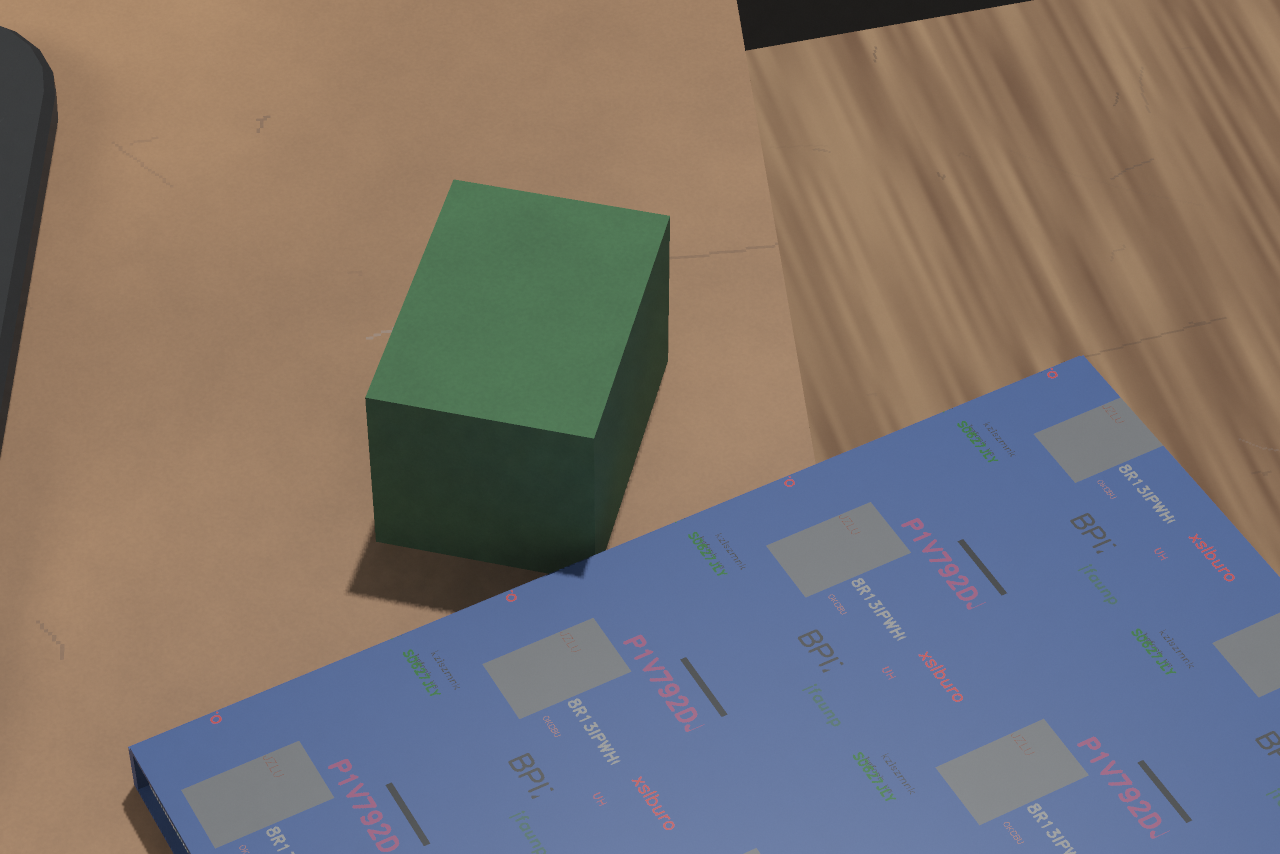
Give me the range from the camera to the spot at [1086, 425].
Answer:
Its depth is about 67.2 centimetres.
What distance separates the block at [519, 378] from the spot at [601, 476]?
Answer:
2.3 centimetres or so.
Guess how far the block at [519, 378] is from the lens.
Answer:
The camera is 64.2 centimetres from the block at [519, 378].
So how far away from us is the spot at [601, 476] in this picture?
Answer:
It's about 64.7 centimetres away.
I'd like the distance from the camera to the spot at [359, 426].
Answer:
Somewhere near 68.7 centimetres.
